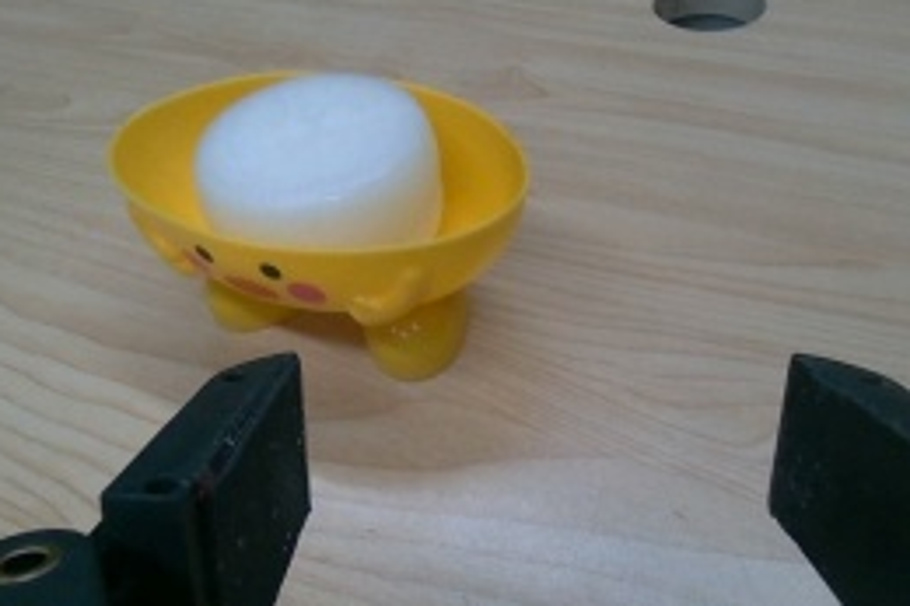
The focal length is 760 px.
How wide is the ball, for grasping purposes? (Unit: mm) 64 mm
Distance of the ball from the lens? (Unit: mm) 190 mm
